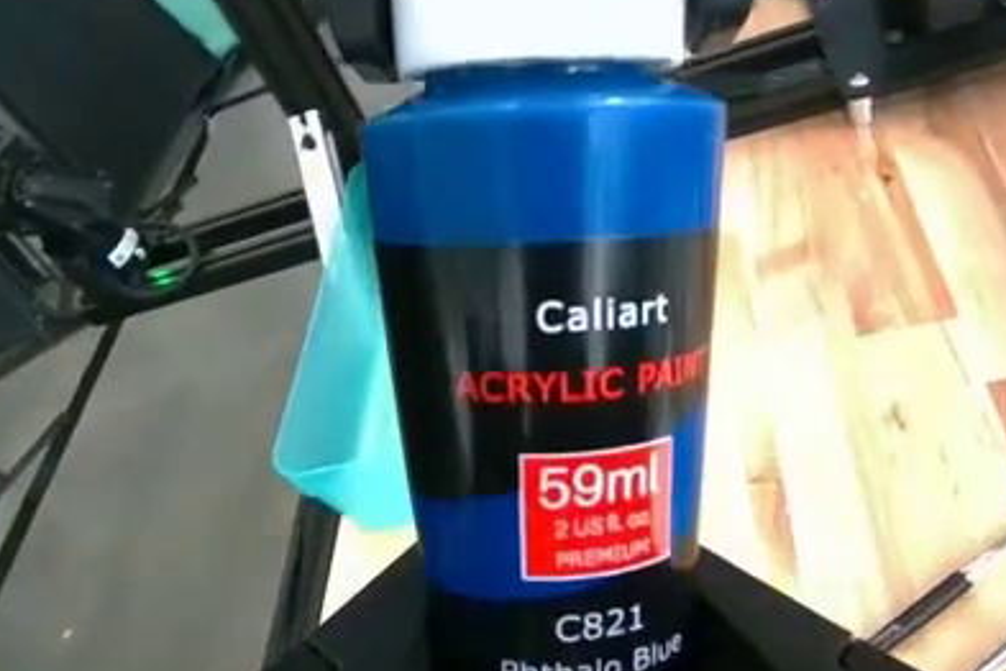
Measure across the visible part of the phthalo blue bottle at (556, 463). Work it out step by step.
True size: about 2.8 cm
Opposite edges: (408, 463), (702, 463)
Size in pixels = 702 - 408 = 294 px
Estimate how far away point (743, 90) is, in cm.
50.5
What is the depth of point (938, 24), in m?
0.455
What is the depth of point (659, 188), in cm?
6.7
